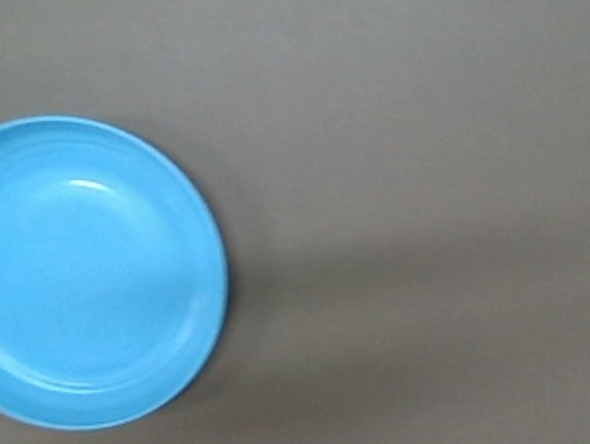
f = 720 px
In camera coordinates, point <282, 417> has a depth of 478 millimeters.
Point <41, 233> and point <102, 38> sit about 125 millimeters from each other.
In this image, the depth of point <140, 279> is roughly 457 millimeters.
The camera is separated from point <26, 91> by 449 millimeters.
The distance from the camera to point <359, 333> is 472 millimeters.
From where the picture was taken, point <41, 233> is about 454 millimeters away.
